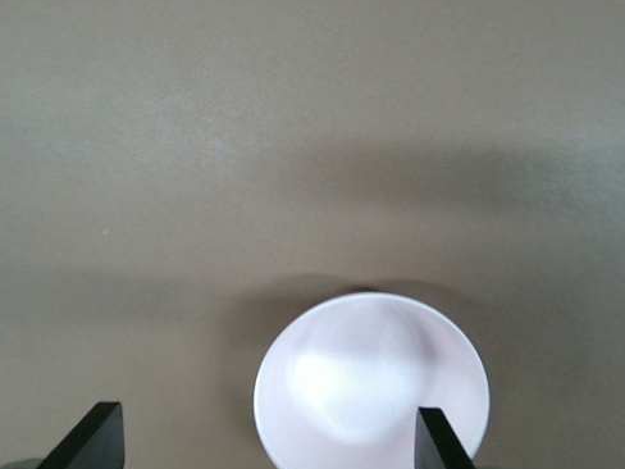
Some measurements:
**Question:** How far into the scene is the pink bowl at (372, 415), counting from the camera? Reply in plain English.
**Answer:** Measured from the camera, the pink bowl at (372, 415) is 29.6 cm away.

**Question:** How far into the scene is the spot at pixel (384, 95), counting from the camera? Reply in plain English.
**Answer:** Measured from the camera, the spot at pixel (384, 95) is 27.0 cm away.

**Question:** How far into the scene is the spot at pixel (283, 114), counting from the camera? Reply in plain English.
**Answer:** Measured from the camera, the spot at pixel (283, 114) is 27.2 cm away.

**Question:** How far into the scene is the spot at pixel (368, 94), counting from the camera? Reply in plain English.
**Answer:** Measured from the camera, the spot at pixel (368, 94) is 27.0 cm away.

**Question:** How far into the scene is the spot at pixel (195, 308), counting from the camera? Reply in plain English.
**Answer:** Measured from the camera, the spot at pixel (195, 308) is 28.9 cm away.

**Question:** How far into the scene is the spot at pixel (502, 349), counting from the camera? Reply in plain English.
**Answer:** Measured from the camera, the spot at pixel (502, 349) is 29.1 cm away.

